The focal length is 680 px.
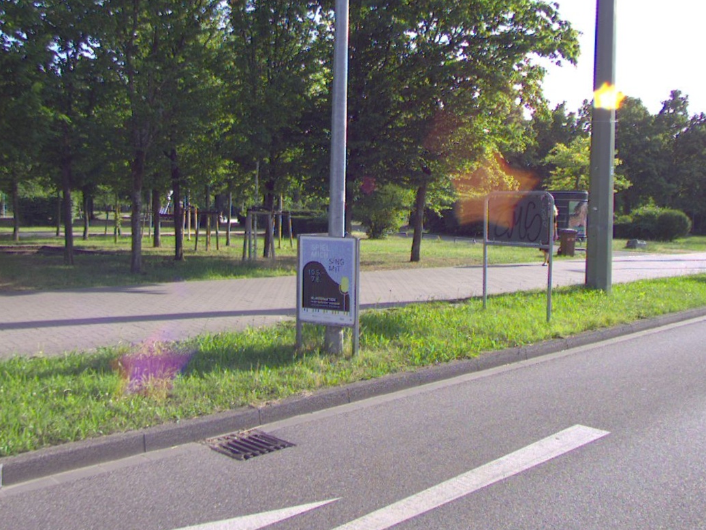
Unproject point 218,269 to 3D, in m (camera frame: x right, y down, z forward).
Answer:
(-2.72, 0.09, 13.41)

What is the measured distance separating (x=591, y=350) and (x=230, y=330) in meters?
4.40

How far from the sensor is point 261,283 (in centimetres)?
1155

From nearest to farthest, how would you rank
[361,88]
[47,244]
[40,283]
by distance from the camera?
[40,283]
[361,88]
[47,244]

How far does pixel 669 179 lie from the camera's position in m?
63.1

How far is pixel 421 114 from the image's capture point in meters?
20.2

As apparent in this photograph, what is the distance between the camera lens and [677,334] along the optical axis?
9987 millimetres

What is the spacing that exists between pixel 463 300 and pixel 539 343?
7.82ft

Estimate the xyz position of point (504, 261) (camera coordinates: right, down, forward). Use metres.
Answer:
(4.02, -0.10, 18.91)

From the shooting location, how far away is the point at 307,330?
7605 mm

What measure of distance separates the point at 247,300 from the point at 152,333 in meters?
2.70

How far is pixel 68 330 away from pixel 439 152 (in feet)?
38.2

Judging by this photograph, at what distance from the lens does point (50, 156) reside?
47.6 ft

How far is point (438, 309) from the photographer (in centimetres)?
911

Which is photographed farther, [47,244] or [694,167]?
[694,167]

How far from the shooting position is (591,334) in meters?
9.32

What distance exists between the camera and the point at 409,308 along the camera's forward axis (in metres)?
9.22

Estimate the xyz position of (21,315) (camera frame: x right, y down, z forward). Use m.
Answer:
(-3.91, 0.58, 7.60)

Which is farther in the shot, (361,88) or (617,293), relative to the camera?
(361,88)

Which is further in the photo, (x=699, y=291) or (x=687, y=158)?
(x=687, y=158)

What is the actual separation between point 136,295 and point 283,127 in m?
8.70

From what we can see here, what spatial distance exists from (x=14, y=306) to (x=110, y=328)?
188 centimetres

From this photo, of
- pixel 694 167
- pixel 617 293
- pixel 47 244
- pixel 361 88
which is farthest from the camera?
pixel 694 167
